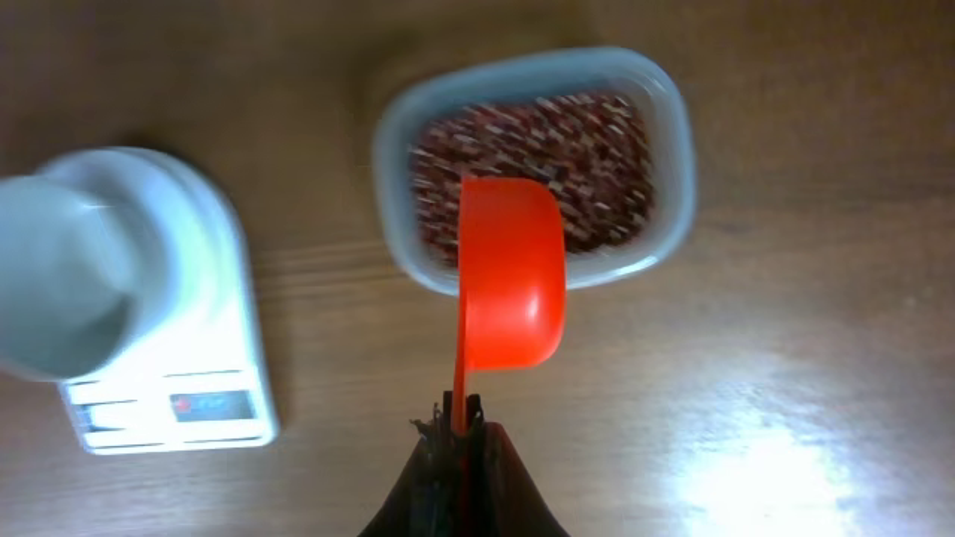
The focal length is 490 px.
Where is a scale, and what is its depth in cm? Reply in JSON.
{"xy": [176, 397], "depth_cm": 35.1}
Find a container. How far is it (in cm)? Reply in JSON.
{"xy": [605, 67], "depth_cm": 24.3}
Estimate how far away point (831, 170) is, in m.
0.303
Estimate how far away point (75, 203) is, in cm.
30.7
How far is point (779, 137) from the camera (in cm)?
30.4
